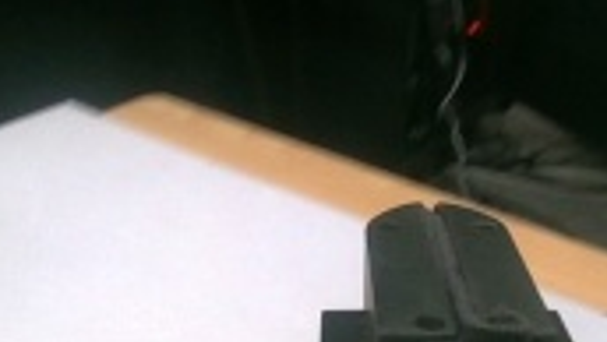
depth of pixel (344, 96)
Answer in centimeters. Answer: Along the camera's viewing axis, pixel (344, 96) is 193.2 cm out.
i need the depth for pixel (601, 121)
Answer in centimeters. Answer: Along the camera's viewing axis, pixel (601, 121) is 215.7 cm out.
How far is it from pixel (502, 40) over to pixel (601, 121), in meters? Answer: The direct distance between pixel (502, 40) and pixel (601, 121) works out to 0.414 m.
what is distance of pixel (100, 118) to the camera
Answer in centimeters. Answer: Pixel (100, 118) lies at roughly 75.1 cm from the camera.
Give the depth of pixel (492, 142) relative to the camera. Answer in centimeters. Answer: From the viewpoint of this photo, pixel (492, 142) is 234.6 cm away.
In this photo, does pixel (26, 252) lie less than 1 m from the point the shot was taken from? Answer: Yes
